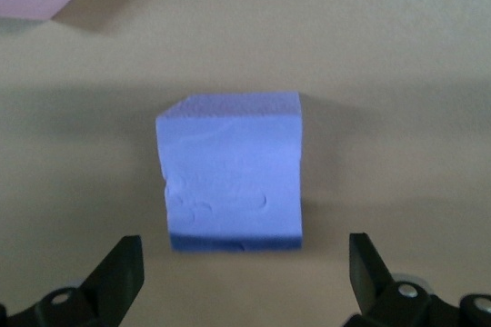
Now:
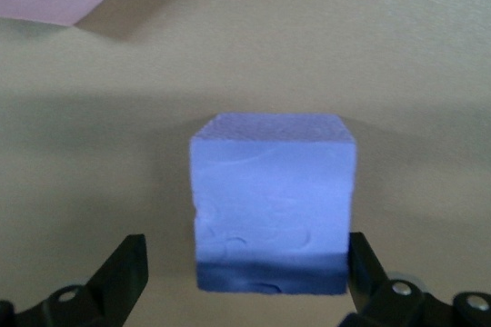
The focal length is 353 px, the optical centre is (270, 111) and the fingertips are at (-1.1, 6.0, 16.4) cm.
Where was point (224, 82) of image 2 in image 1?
[193, 66]
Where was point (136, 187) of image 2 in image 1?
[120, 166]
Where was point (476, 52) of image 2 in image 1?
[424, 28]
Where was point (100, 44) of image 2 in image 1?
[77, 36]
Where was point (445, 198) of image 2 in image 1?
[401, 164]
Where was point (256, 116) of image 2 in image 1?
[223, 96]
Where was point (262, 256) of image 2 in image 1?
[225, 218]
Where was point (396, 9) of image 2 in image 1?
out of view
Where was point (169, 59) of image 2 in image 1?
[141, 47]
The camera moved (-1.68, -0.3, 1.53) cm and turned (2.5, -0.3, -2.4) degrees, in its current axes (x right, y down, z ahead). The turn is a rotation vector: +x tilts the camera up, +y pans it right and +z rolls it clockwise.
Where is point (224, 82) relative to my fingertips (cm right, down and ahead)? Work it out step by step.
Match in image 1: (193, 66)
Lens distortion: small
With the camera's turn undone = (193, 66) rotated by (-2.5, 0.3, 2.4) degrees = (197, 78)
Parallax in x = 197 - 224 = -27 px
Pixels from centre = 197 - 270 = -73 px
Depth = (focal length · move right - pixels from centre · move ahead) / parallax = (353 · (-1.68) - (-73) · 1.53) / (-27) = (-593.04 - (-111.69)) / (-27) = -481.35 / (-27) = 17.8 cm
Right of the camera = (x - centre x) · depth / focal length = (224 - 270) · 17.8 / 353 = -2.3 cm
Down from the camera = (y - centre y) · depth / focal length = (82 - 111) · 17.8 / 353 = -1.5 cm
From the fingertips = (right, down, depth) - fingertips = (-2.3, -1.5, 17.8) - (-1.1, 6.0, 16.4) = (-1.2, -7.5, 1.4) cm
If I closed now, would that point be between the fingertips? no
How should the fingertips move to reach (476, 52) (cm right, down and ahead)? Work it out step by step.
Match in image 1: (424, 28)
Lens distortion: small
With the camera's turn undone = (424, 28) rotated by (-2.5, 0.3, 2.4) degrees = (428, 50)
Parallax in x = 428 - 476 = -48 px
Pixels from centre = 428 - 270 = 158 px
Depth = (focal length · move right - pixels from centre · move ahead) / parallax = (353 · (-1.68) - 158 · 1.53) / (-48) = (-593.04 - 241.74) / (-48) = -834.78 / (-48) = 17.4 cm
Right of the camera = (x - centre x) · depth / focal length = (476 - 270) · 17.4 / 353 = 10.2 cm
Down from the camera = (y - centre y) · depth / focal length = (52 - 111) · 17.4 / 353 = -2.9 cm
From the fingertips = (right, down, depth) - fingertips = (10.2, -2.9, 17.4) - (-1.1, 6.0, 16.4) = (11.3, -8.9, 1.0) cm
If I closed now, would that point be between the fingertips? no
